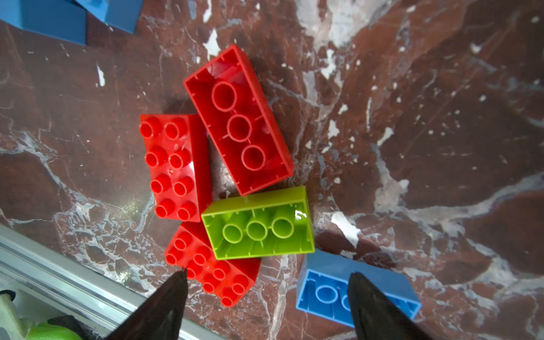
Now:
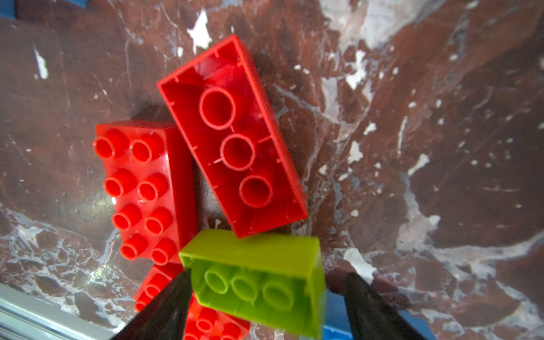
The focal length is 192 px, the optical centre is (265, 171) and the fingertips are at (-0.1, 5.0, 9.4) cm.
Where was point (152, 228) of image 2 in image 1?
[178, 191]
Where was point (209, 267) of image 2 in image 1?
[226, 222]
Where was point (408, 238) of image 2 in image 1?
[384, 201]
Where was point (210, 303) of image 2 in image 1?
[227, 255]
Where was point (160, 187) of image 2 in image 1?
[184, 158]
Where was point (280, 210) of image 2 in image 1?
[272, 172]
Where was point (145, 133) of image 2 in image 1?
[174, 118]
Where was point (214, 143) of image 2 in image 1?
[223, 123]
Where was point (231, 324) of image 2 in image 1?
[241, 275]
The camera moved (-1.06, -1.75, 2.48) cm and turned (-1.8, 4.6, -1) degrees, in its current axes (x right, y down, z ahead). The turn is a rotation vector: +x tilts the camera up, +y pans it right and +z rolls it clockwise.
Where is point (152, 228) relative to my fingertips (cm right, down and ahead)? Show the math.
Match in image 1: (178, 191)
Lens distortion: small
With the camera's turn undone = (178, 191) rotated by (1.8, -4.6, 1) degrees = (159, 184)
Shift in y = 184 - 228 = -44 px
Pixels from centre = 184 - 171 = 13 px
Depth = (focal length * move down - pixels from centre * move ahead) / shift = (192 * (-1.75) - 13 * 2.48) / (-44) = (-336 - 32.24) / (-44) = -368.24 / (-44) = 8.4 cm
Right of the camera: about -4.9 cm
Down from the camera: about 2.3 cm
Offset = (right, down, depth) - fingertips = (-4.9, 2.3, 8.4) - (-0.1, 5.0, 9.4) = (-4.8, -2.7, -1.0) cm
Is that point where the fingertips would close? no
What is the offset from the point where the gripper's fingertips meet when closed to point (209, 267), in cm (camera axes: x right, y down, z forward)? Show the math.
Match in image 1: (226, 222)
Lens distortion: small
With the camera's turn undone = (226, 222) rotated by (1.8, -4.6, 1) degrees = (209, 216)
Shift in y = 216 - 267 = -51 px
Pixels from centre = 216 - 171 = 45 px
Depth = (focal length * move down - pixels from centre * move ahead) / shift = (192 * (-1.75) - 45 * 2.48) / (-51) = (-336 - 111.6) / (-51) = -447.6 / (-51) = 8.8 cm
Right of the camera: about -2.5 cm
Down from the camera: about 4.1 cm
Offset = (right, down, depth) - fingertips = (-2.5, 4.1, 8.8) - (-0.1, 5.0, 9.4) = (-2.4, -0.9, -0.6) cm
Is that point where the fingertips would close? maybe
